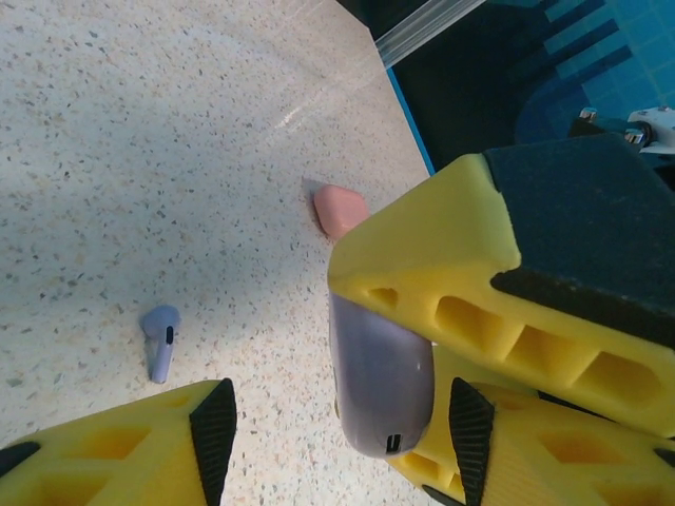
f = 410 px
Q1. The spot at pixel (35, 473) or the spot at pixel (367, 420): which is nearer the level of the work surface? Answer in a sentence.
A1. Of the spot at pixel (35, 473) and the spot at pixel (367, 420), the spot at pixel (35, 473) is lower.

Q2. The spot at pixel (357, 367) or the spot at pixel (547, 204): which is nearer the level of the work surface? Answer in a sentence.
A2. Of the spot at pixel (357, 367) and the spot at pixel (547, 204), the spot at pixel (357, 367) is lower.

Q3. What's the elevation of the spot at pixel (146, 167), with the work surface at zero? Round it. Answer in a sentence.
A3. Relative to the work surface, the height of the spot at pixel (146, 167) is 0.00 m.

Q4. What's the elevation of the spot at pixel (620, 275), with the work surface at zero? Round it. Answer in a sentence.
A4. The spot at pixel (620, 275) is 0.17 m above the work surface.

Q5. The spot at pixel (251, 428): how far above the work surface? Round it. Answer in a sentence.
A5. Relative to the work surface, the height of the spot at pixel (251, 428) is 0.00 m.

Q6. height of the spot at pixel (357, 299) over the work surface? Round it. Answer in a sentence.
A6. Relative to the work surface, the height of the spot at pixel (357, 299) is 0.13 m.

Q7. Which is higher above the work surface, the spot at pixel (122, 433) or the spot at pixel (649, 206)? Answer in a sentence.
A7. The one that's higher is the spot at pixel (649, 206).

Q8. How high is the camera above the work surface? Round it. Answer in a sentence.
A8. The camera is 0.17 m above the work surface.

